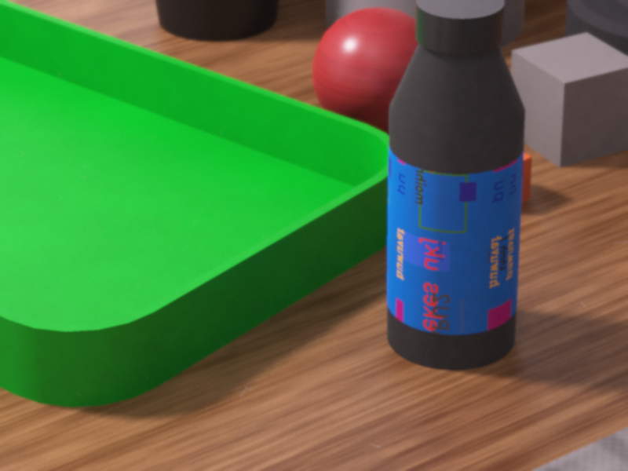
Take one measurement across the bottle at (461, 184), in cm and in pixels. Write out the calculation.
True size ≈ 4.7 cm
Edge pixels: (388, 183), (521, 186)
Apparent size = √((521 − 388)² + (186 − 183)²) = 133 px
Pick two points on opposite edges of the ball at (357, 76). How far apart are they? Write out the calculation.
True size ≈ 5.0 cm
Edge pixels: (344, 116), (380, 7)
Apparent size = √((380 − 344)² + (116 − 7)²) = 115 px
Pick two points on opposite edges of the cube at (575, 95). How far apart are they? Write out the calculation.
True size ≈ 5.6 cm
Edge pixels: (564, 37), (587, 159)
Apparent size = √((587 − 564)² + (159 − 37)²) = 124 px
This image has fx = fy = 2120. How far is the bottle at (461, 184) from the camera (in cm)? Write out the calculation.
Distance = focal length × true size ÷ apparent size = 2120 × 4.7 ÷ 133 = 74.9 cm
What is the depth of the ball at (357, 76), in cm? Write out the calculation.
Distance = focal length × true size ÷ apparent size = 2120 × 5.0 ÷ 115 = 92.2 cm
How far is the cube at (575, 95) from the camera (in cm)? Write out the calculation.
Distance = focal length × true size ÷ apparent size = 2120 × 5.6 ÷ 124 = 95.7 cm
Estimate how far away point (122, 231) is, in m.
0.848
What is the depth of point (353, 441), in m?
0.721
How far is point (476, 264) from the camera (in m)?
0.741
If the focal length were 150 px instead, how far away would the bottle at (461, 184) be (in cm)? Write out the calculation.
Distance = focal length × true size ÷ apparent size = 150 × 4.7 ÷ 133 = 5.3 cm
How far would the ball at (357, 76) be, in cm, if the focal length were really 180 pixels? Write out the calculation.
Distance = focal length × true size ÷ apparent size = 180 × 5.0 ÷ 115 = 7.8 cm
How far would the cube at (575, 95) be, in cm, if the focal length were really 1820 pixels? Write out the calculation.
Distance = focal length × true size ÷ apparent size = 1820 × 5.6 ÷ 124 = 82.2 cm
